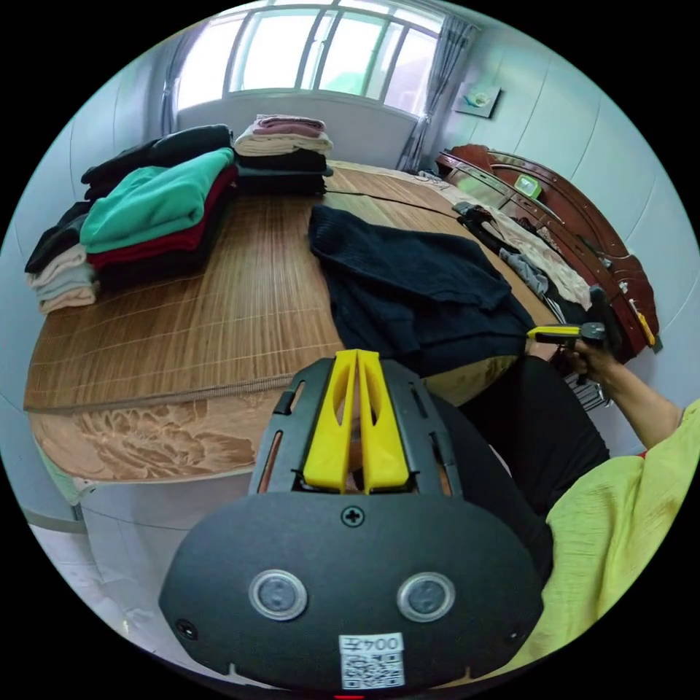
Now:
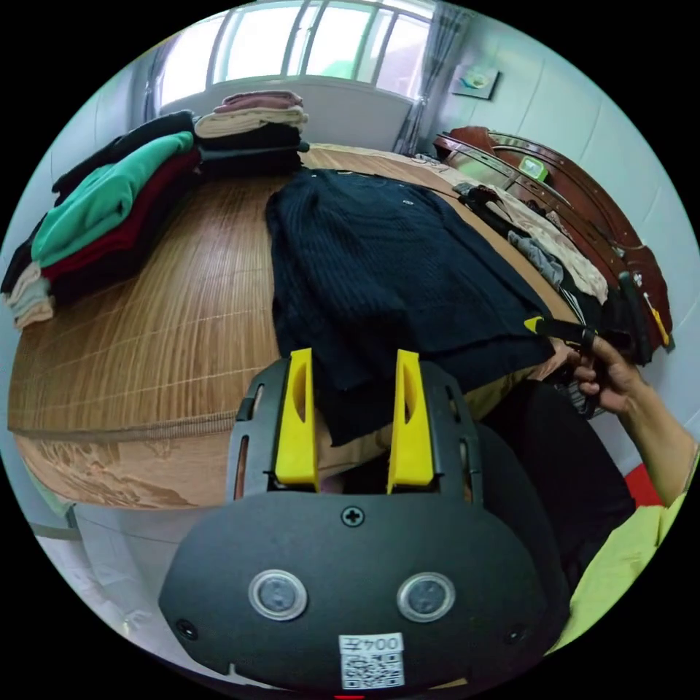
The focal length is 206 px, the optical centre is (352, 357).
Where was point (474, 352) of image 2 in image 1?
[463, 341]
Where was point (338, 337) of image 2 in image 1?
[378, 327]
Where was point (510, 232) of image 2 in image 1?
[501, 249]
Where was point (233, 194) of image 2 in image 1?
[271, 211]
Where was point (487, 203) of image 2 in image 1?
[482, 223]
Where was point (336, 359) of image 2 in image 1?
[378, 340]
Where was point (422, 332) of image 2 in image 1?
[429, 327]
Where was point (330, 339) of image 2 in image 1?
[373, 328]
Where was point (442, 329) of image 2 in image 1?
[442, 326]
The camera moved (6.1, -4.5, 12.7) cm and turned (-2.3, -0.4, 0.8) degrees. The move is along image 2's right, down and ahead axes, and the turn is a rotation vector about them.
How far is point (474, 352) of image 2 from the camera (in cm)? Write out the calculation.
Same point in image 1: (463, 341)
Lens distortion: too large to triangulate
Depth by eye ≈ 25.4 cm
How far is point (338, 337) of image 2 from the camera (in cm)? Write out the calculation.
Same point in image 1: (378, 327)
Lens distortion: small
Corrected for the turn = (378, 327) rotated by (2.3, 0.4, -0.8) degrees = (379, 318)
Disparity in x = 379 - 338 = 41 px
Pixels from centre = 379 - 352 = 27 px
Depth = (focal length × move right - pixels from centre × move ahead) / disparity = (206 × 6.1 - 27 × 12.7) / 41 = (1256.6 - 342.9) / 41 = 913.7 / 41 = 22.3 cm
